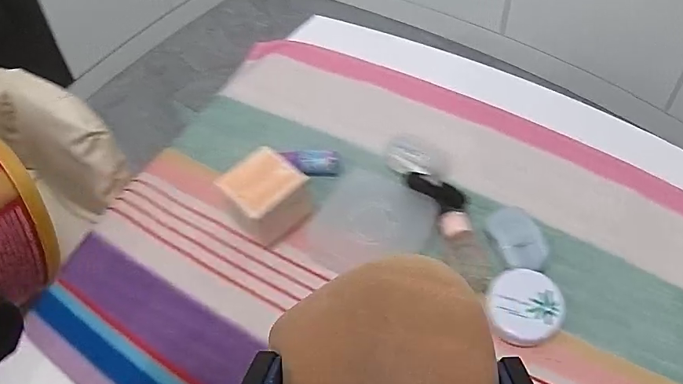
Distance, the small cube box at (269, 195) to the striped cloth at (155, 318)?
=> About 12.8 cm, straight-line.
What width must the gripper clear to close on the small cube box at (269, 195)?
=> Best guess: 5.8 cm.
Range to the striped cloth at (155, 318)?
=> It's 33.3 cm away.
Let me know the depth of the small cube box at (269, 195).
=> Approximately 33.9 cm.
